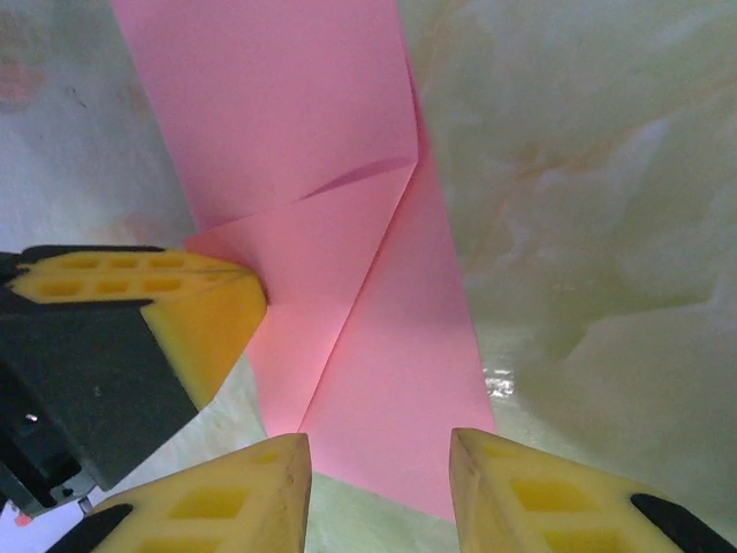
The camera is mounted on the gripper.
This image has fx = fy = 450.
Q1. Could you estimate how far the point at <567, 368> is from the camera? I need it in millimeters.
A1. 89 mm

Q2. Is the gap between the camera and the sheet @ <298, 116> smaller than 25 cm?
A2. Yes

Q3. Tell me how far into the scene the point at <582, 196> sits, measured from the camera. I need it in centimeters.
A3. 7.6 cm

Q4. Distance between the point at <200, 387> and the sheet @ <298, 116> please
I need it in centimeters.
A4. 7.7 cm

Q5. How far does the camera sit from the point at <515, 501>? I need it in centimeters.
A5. 6.3 cm

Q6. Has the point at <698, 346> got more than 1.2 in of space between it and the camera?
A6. Yes

